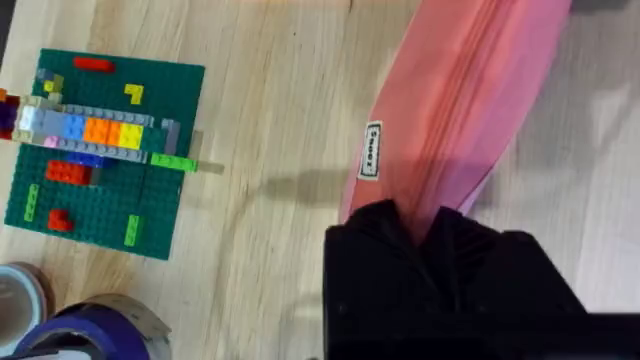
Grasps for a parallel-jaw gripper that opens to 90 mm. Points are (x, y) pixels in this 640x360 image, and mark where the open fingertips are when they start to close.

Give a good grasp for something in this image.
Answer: [[124, 225], [156, 233]]

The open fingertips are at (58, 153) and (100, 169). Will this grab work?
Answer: No

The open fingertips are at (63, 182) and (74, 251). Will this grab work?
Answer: No

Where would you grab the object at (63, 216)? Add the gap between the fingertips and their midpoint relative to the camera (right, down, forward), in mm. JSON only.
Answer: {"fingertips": [[46, 212], [89, 228]], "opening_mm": 45, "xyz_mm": [-211, 31, 308]}

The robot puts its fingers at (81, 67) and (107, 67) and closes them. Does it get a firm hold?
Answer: No

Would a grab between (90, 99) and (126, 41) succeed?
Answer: Yes

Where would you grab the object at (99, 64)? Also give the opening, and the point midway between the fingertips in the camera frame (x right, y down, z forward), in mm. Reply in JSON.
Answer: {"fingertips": [[97, 85], [102, 50]], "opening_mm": 31, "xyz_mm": [-188, -100, 315]}

